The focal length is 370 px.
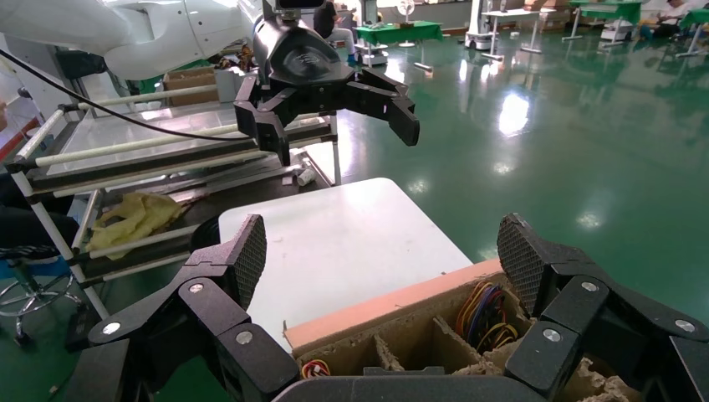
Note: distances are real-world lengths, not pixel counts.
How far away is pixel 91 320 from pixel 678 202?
135.55 inches

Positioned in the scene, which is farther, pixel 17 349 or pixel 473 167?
pixel 473 167

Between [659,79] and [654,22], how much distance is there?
2082 mm

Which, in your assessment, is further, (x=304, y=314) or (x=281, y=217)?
(x=281, y=217)

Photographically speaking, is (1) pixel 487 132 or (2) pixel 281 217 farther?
(1) pixel 487 132

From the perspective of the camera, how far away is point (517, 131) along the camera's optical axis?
3.338 meters

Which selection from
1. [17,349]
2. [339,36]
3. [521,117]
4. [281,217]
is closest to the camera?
[281,217]

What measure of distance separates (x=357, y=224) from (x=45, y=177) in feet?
3.049

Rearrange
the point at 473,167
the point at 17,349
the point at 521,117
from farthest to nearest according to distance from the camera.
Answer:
the point at 521,117 → the point at 473,167 → the point at 17,349

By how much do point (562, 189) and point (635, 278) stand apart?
0.847m

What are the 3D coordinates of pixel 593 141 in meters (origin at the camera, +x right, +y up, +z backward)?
(2.049, 0.554, -3.139)

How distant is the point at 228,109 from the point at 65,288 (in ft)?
4.145

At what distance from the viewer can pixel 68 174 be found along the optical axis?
1.086 metres

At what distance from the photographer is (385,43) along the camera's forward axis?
4.883 m

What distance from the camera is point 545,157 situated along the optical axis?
9.525ft

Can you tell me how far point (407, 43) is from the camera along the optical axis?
647.6 cm

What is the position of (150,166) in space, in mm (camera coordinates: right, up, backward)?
(-665, 125, -1170)

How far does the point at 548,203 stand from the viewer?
7.879ft

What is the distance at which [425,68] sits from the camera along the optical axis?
17.010 ft

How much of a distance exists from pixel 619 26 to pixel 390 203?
22.948 ft

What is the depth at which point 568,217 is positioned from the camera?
2270 millimetres

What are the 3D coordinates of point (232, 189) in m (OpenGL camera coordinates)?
(-0.587, 0.072, -1.711)

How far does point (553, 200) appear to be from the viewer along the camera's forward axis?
7.950 ft
